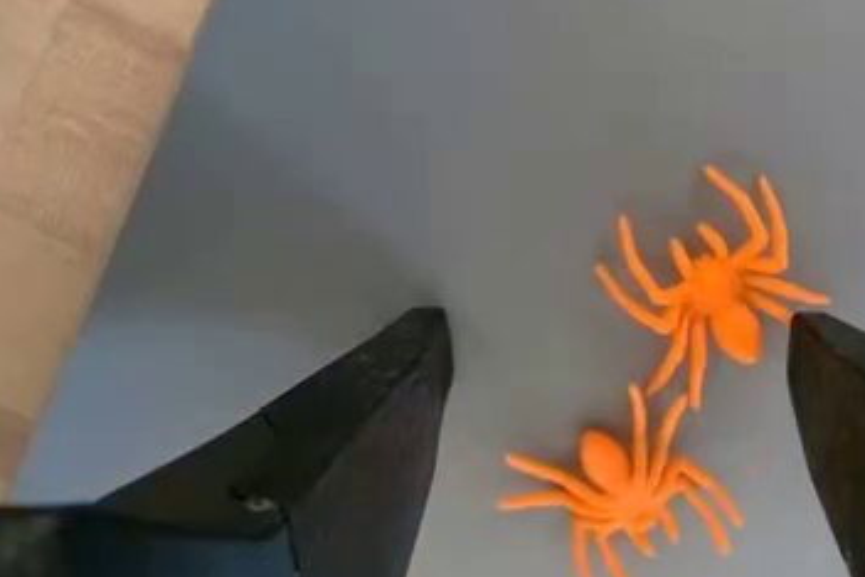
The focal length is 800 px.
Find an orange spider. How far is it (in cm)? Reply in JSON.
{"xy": [725, 277], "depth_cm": 10.2}
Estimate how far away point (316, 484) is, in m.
0.06
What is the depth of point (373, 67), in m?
0.09
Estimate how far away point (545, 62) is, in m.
0.09
